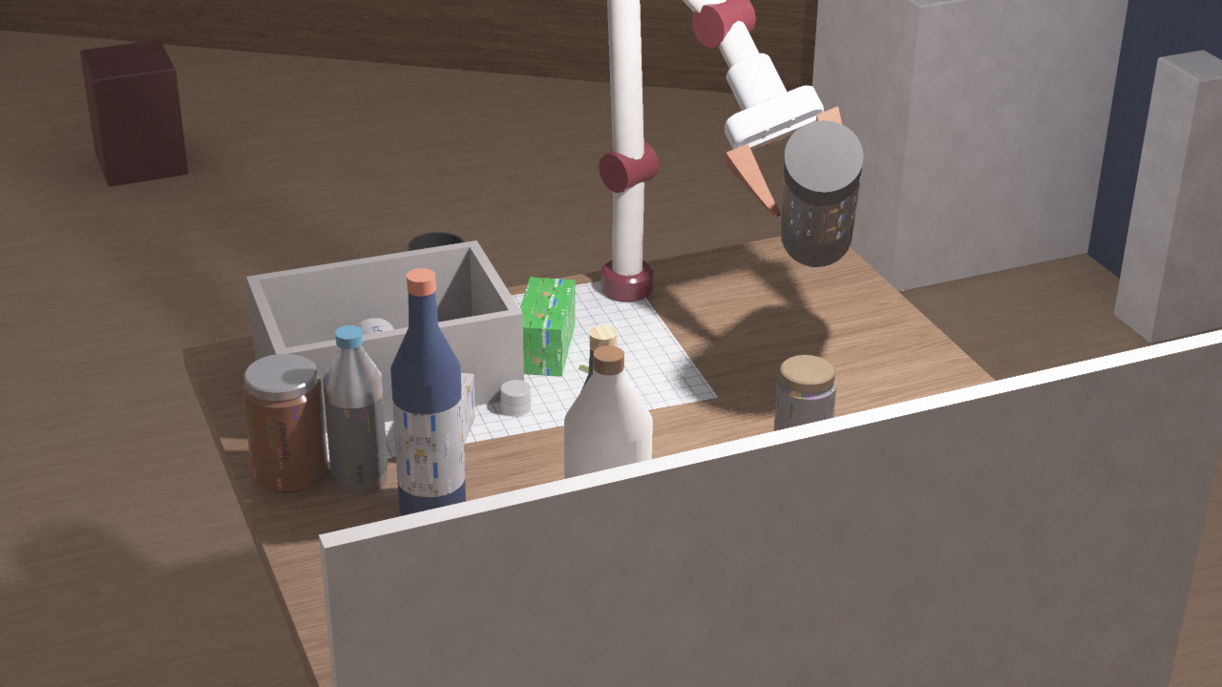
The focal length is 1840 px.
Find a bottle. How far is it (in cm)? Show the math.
Pixel: (427, 406)
Edges: (392, 393), (460, 389)
Size in the image = √((460 - 392)² + (393 - 389)²) = 68 px
True size ≈ 7.3 cm
Distance = focal length × true size / size in the image = 1840 × 7.3 / 68 = 197.5 cm
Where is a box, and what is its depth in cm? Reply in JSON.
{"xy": [547, 324], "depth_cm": 230.9}
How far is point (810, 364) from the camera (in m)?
2.08
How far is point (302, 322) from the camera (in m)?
2.35
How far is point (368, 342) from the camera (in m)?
2.18
